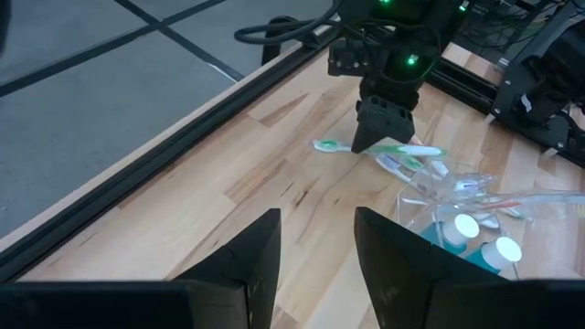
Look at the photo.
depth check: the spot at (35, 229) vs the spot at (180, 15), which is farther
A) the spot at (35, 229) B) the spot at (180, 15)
B) the spot at (180, 15)
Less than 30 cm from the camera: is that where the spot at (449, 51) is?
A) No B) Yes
A) No
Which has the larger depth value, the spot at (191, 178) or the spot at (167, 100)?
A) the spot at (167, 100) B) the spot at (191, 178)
A) the spot at (167, 100)
